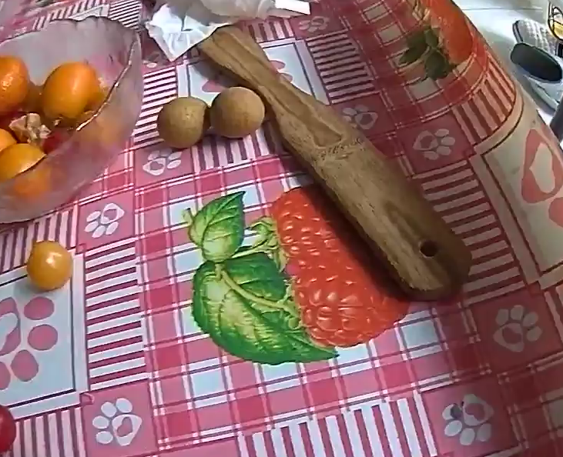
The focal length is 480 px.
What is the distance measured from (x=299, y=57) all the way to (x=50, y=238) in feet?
0.507

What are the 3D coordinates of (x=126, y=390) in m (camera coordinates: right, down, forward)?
(-0.054, 0.053, 0.149)

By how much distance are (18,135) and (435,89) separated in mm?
202

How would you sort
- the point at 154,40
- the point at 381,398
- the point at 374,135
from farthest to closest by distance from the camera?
the point at 154,40 > the point at 374,135 > the point at 381,398

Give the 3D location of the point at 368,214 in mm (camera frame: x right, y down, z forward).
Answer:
(31, -6, 170)

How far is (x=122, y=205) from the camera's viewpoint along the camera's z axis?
199 millimetres

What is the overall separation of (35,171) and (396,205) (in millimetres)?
139

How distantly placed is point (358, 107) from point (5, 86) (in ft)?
0.590

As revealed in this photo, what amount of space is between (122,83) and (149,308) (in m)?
0.098

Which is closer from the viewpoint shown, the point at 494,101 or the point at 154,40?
the point at 494,101

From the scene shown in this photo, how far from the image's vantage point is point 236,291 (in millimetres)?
167

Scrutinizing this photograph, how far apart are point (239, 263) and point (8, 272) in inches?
4.24

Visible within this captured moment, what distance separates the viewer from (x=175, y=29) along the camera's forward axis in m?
0.261

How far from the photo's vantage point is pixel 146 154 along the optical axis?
21.6 cm

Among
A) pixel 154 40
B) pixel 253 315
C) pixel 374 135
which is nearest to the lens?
pixel 253 315

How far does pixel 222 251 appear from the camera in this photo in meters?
0.177

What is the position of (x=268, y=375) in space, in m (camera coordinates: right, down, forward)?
(-0.004, 0.047, 0.147)

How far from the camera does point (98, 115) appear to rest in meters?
0.184

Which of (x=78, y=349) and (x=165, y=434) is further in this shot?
(x=78, y=349)

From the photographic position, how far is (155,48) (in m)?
0.273

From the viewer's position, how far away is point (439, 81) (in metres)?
0.206

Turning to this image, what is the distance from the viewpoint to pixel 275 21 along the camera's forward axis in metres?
0.275

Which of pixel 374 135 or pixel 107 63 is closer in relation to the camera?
pixel 374 135
